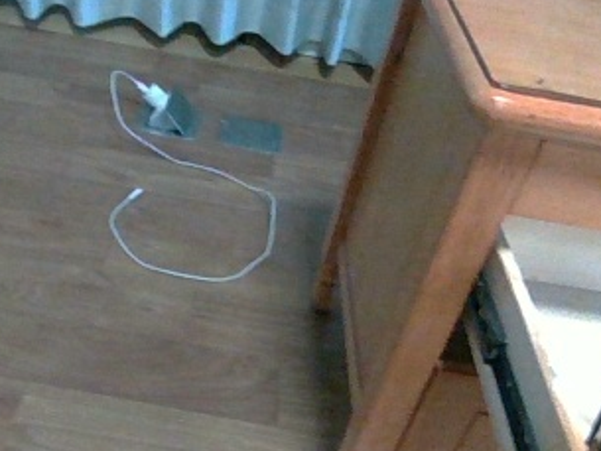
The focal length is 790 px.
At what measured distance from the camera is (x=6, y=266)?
1.044 metres

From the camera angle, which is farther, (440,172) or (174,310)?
(174,310)

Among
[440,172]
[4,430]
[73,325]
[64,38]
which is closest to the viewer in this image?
[440,172]

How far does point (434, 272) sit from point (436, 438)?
196 millimetres

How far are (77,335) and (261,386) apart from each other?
0.242 metres

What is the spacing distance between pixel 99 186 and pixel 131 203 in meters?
0.068

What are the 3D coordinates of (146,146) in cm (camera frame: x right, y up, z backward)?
(-27.4, 14.0, -139.0)

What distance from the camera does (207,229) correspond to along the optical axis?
1.225 metres

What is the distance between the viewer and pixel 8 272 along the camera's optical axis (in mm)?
1038

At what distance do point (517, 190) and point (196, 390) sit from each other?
517 millimetres

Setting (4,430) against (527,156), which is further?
(4,430)

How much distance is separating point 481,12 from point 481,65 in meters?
0.110

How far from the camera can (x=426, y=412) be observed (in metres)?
0.696

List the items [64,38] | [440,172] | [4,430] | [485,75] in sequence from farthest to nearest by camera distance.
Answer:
[64,38] > [4,430] > [440,172] > [485,75]

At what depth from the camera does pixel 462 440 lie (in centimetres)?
71.7

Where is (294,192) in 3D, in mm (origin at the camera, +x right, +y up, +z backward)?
(-14, 56, -1370)

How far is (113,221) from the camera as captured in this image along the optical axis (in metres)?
1.185

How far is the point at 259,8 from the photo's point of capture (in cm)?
176.9

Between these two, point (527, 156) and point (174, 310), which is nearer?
point (527, 156)

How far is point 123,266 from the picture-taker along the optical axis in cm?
110.1

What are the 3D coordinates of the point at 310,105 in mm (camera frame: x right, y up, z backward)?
(15, 245, -1662)

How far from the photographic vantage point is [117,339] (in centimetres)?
98.0

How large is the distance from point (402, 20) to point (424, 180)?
24.1cm
